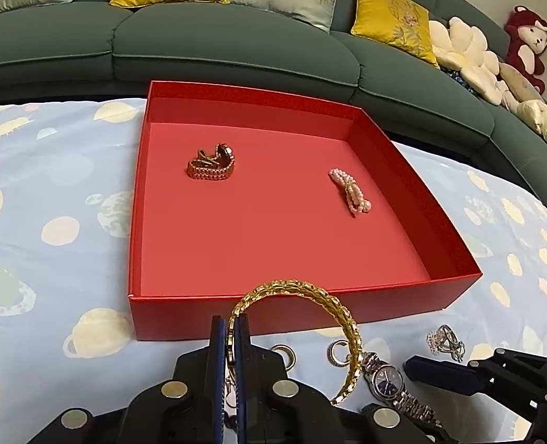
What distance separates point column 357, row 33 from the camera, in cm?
~111.1 cm.
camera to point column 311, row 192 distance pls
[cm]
~29.6 cm.
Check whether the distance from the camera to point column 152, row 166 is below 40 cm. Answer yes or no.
Yes.
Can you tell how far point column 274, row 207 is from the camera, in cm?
~26.7 cm.
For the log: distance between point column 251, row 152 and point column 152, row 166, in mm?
~101 mm.
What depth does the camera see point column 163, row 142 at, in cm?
~29.0 cm.
